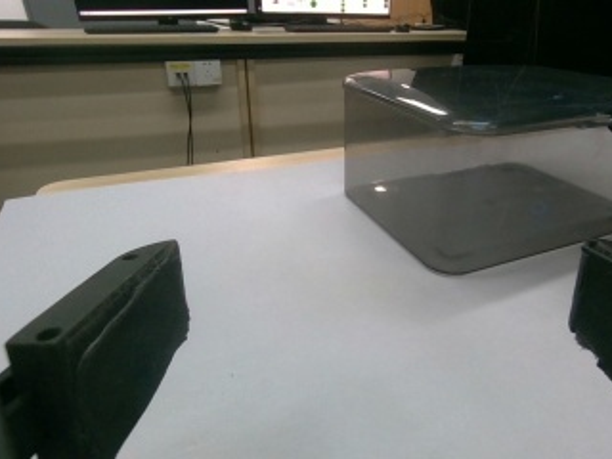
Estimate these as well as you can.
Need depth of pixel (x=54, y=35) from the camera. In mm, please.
1264 mm
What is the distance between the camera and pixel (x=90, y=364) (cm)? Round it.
6 cm
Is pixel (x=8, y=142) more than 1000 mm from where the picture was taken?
Yes
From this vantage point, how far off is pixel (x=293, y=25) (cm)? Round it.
165 cm
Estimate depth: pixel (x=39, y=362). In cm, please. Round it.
6 cm
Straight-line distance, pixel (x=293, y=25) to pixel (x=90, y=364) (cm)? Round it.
179 cm
